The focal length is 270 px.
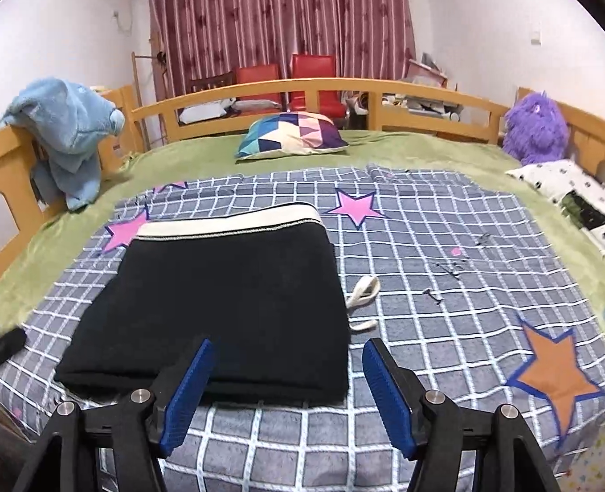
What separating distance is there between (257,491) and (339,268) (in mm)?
301

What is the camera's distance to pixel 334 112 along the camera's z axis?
1.80 m

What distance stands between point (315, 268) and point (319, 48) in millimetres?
2414

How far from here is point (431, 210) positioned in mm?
523

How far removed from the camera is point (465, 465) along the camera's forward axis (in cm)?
15.1

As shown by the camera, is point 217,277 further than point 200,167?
No

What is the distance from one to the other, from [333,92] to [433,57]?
95.3cm

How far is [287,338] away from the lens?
0.789 feet

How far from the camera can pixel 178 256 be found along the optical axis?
0.34m

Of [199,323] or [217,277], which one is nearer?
[199,323]

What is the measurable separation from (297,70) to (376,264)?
7.048ft

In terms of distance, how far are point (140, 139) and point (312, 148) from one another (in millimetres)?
923

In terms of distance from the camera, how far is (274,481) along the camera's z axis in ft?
0.52

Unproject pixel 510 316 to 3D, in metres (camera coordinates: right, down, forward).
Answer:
(0.279, 0.085, 0.280)

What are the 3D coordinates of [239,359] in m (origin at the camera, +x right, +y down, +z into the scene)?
(-0.054, 0.098, 0.220)

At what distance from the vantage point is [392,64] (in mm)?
2050

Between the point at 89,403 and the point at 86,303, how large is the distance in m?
0.19

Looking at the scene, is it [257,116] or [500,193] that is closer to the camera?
[500,193]

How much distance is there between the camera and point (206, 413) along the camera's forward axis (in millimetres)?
206

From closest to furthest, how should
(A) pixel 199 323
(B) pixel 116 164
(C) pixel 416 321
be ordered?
1. (A) pixel 199 323
2. (C) pixel 416 321
3. (B) pixel 116 164

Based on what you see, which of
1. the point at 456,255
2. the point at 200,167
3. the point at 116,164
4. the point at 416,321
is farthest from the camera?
the point at 116,164

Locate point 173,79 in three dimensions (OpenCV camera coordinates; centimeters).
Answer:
(-117.7, -160.7, 204.8)

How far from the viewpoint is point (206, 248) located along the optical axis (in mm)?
345
